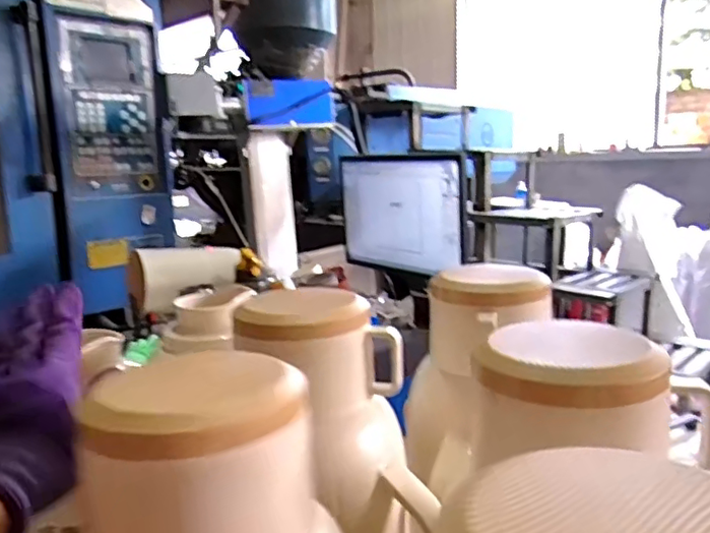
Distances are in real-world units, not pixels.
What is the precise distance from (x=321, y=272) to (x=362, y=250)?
20.0 centimetres

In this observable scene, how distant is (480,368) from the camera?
31.4 cm

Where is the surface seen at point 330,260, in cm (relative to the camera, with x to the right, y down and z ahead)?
(-8.6, -2.0, 213.9)

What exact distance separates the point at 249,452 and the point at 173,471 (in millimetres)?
32

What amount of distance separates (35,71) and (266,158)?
1.959 ft

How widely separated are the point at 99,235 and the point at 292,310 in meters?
1.441

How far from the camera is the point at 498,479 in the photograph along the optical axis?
0.704 ft

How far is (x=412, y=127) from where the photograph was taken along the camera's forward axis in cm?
256.7

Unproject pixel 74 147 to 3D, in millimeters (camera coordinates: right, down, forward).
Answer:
(-754, -319, 1636)

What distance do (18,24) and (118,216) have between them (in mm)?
530

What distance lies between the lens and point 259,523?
0.256 metres

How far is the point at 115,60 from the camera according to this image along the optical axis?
1.671 m

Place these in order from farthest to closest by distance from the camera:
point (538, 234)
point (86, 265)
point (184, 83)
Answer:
point (538, 234), point (86, 265), point (184, 83)

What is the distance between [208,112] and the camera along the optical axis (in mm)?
1430

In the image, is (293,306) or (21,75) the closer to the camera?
(293,306)

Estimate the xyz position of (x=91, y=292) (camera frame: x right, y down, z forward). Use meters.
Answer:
(-0.745, 0.074, 1.720)

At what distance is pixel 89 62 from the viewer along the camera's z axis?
1.626 m

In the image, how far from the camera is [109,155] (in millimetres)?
1701

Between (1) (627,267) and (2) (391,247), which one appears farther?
(1) (627,267)

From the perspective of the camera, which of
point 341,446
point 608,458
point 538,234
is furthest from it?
point 538,234

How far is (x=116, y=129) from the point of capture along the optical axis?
1707 mm

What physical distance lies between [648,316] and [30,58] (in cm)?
234.5

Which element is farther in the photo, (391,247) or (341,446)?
(391,247)
